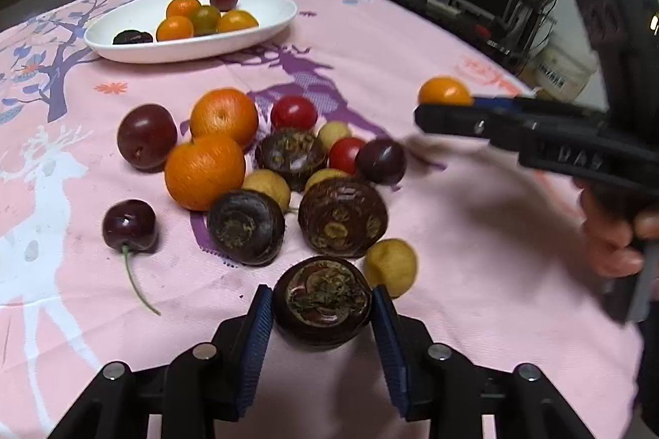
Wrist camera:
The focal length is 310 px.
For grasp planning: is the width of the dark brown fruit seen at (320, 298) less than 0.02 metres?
Nope
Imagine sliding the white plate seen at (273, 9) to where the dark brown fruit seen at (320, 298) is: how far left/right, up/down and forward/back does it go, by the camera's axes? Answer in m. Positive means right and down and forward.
(0.062, 0.303, -0.224)
